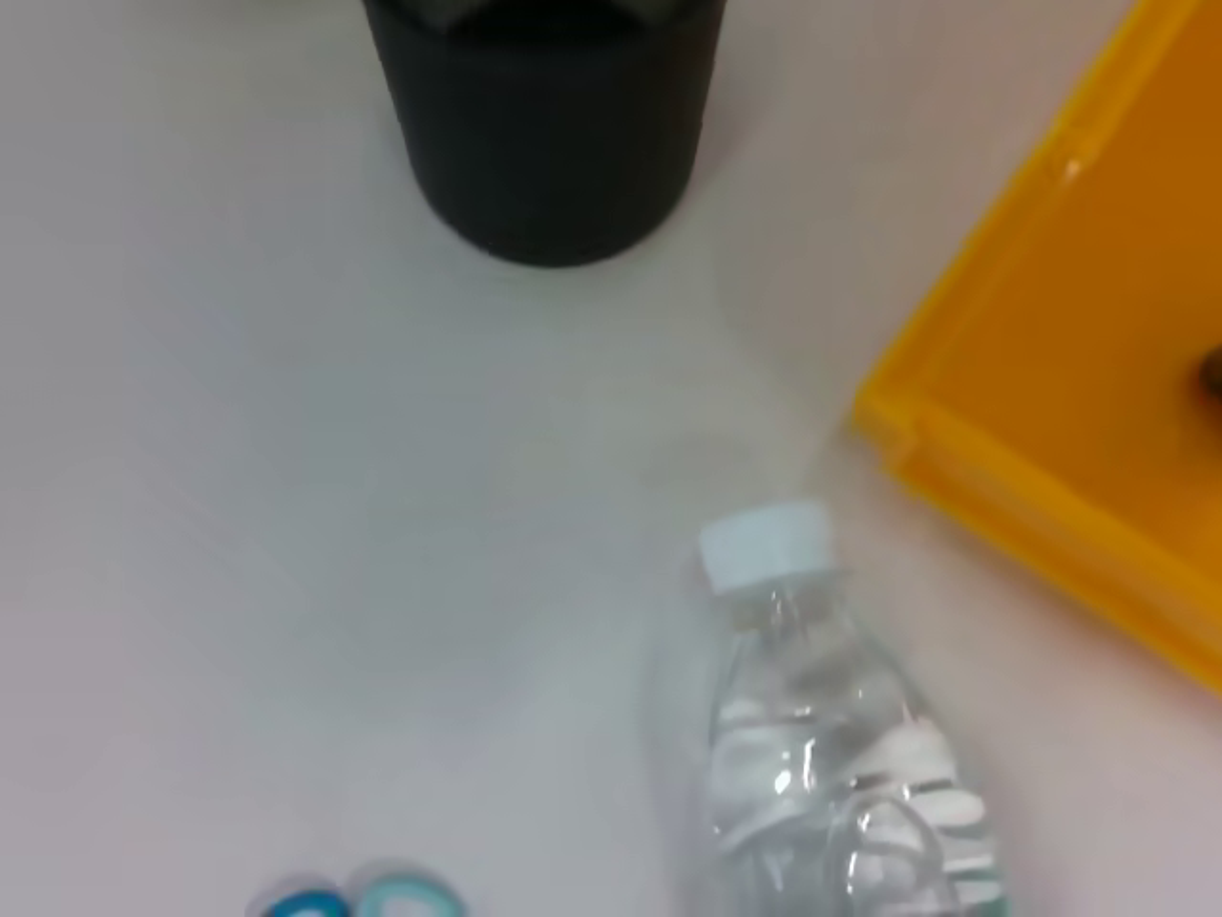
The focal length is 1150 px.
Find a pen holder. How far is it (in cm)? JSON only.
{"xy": [545, 115], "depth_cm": 23.2}
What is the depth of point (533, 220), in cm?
28.1
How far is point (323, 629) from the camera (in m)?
0.290
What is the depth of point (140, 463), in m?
0.298
